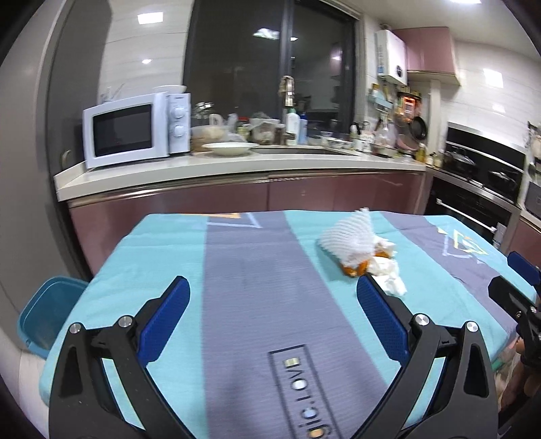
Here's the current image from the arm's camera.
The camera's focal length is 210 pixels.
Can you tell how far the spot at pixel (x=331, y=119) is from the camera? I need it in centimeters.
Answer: 165.7 cm.
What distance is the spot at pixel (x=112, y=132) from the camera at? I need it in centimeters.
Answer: 56.6 cm.
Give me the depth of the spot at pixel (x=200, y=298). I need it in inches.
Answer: 9.6 in.
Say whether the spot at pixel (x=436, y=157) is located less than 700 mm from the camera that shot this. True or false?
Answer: False.
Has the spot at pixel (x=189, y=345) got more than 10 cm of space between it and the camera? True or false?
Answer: True.
